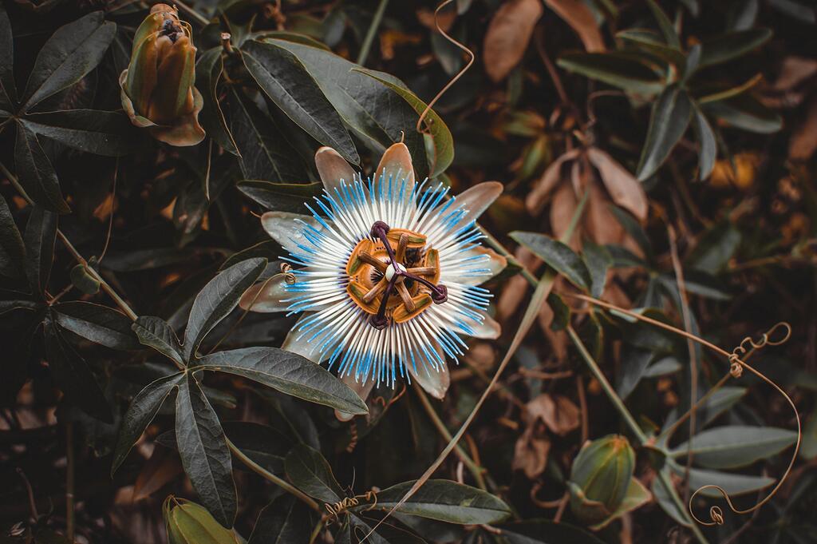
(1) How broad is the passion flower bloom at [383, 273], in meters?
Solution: 0.079 meters
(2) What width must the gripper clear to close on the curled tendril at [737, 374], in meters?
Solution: 0.038 meters
